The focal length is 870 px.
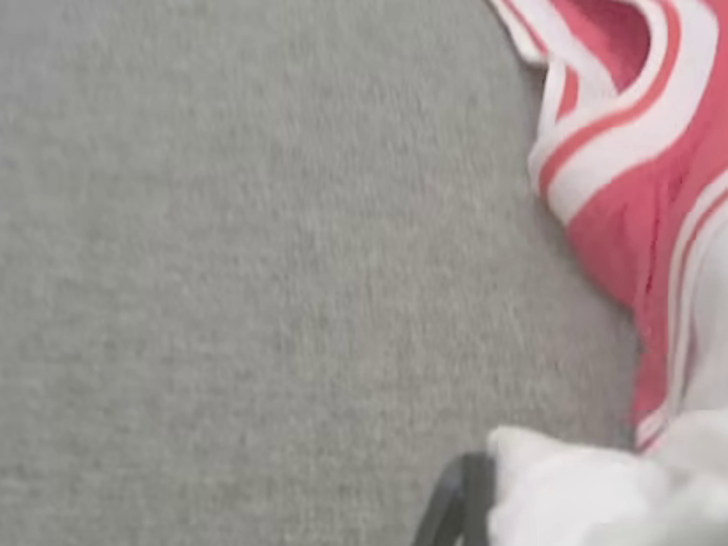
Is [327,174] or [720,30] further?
[720,30]

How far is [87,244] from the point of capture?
6.42 inches

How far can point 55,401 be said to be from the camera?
0.139 meters

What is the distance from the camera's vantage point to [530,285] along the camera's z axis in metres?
0.176

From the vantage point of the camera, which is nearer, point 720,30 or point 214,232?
point 214,232

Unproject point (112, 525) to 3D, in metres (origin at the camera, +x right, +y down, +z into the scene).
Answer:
(-0.036, 0.037, 0.127)

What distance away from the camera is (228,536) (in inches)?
5.05

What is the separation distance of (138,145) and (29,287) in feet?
0.139

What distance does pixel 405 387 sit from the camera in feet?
0.501

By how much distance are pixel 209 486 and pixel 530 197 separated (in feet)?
0.333

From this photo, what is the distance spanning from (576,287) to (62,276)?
0.097 metres

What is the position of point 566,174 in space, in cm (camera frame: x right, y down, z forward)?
(4.2, -2.1, 18.1)

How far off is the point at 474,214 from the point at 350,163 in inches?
1.12

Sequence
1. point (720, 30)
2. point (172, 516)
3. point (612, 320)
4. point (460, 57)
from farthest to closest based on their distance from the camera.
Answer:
point (460, 57)
point (720, 30)
point (612, 320)
point (172, 516)

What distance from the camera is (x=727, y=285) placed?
0.385 feet

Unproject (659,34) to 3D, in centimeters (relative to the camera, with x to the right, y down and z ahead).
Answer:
(7.3, -5.9, 21.5)

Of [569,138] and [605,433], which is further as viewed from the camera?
[569,138]

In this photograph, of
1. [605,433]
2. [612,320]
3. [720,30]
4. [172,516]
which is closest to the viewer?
[172,516]

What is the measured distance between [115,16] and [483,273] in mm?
105

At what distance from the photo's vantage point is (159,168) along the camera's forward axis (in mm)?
181

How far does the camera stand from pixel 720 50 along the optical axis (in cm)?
20.4

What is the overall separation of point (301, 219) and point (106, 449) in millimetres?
62

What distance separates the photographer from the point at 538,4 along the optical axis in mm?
256
